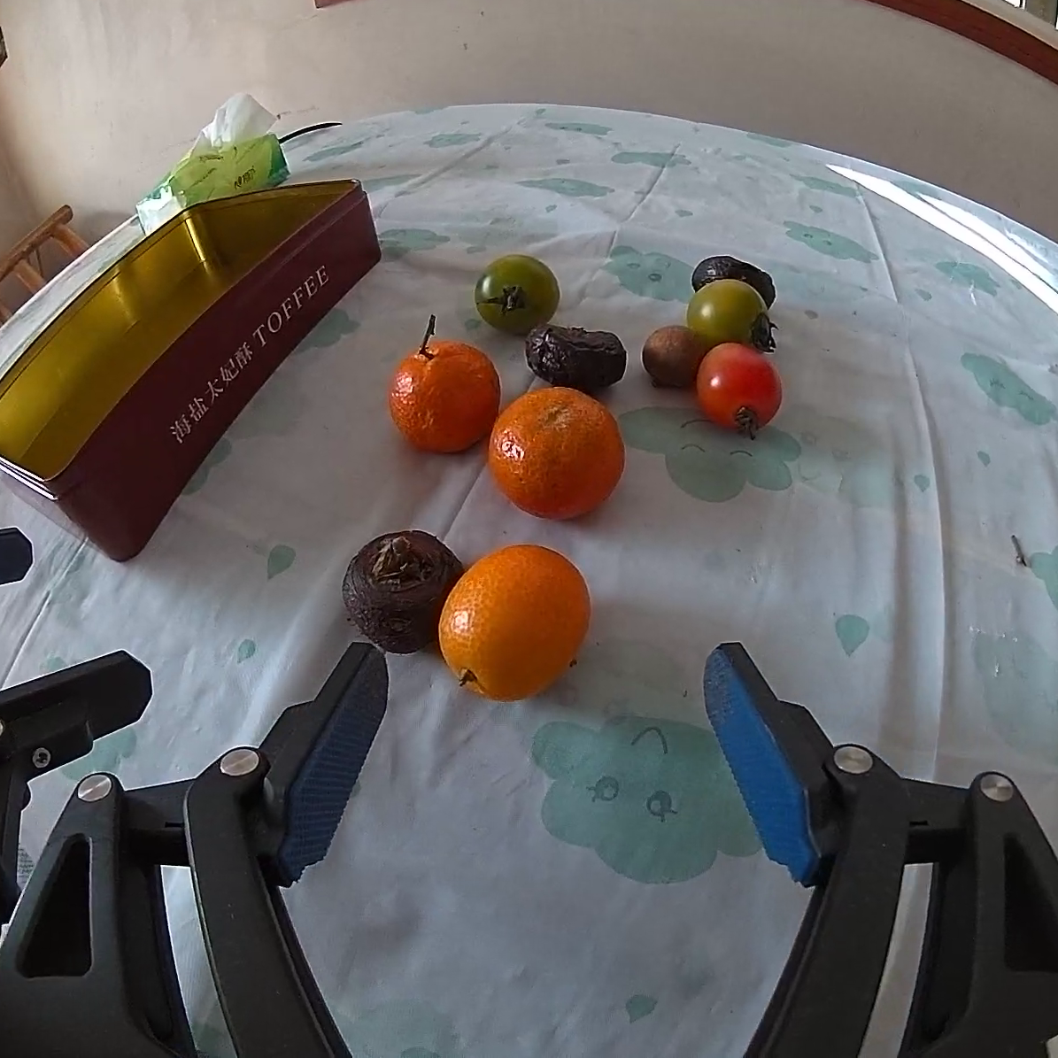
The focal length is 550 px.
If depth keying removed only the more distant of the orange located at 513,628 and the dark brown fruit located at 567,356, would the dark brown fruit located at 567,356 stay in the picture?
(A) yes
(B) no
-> (B)
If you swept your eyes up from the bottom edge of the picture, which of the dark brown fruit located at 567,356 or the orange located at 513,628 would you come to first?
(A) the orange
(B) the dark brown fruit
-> (A)
